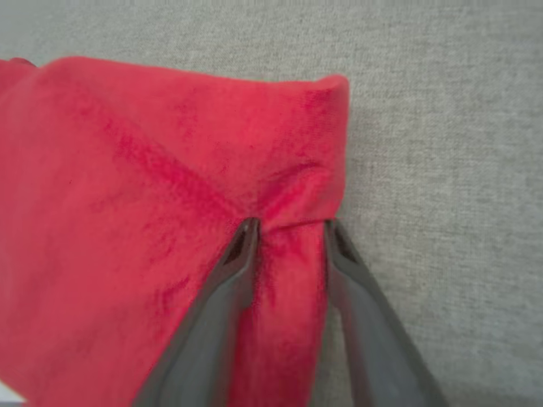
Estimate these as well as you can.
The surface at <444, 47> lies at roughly 104 millimeters from the camera.
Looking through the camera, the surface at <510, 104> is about 91 millimeters away.
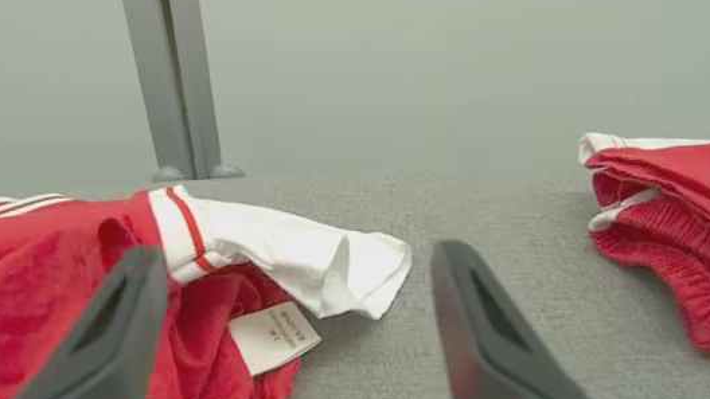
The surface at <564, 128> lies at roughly 747 millimeters from the camera.
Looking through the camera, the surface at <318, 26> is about 682 millimeters away.
